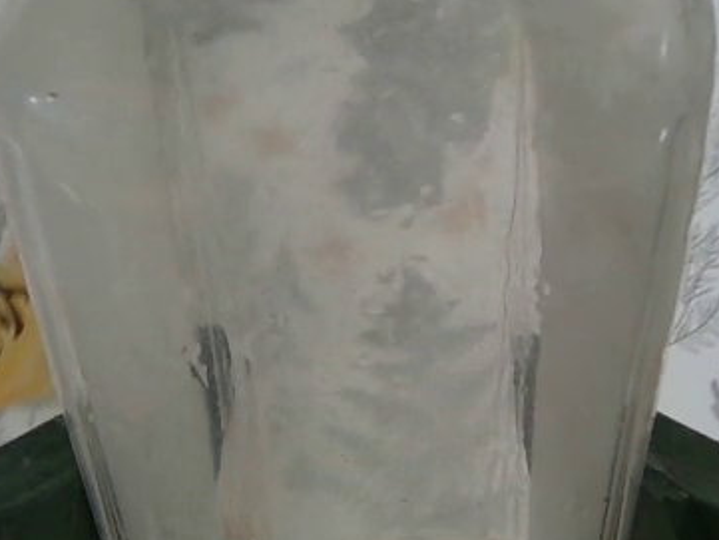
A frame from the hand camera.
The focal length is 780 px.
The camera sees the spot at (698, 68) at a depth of 12.3 inches.
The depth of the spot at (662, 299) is 12.3 inches.
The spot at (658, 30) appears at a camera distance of 12.1 inches.
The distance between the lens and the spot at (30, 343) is 11.8 inches.
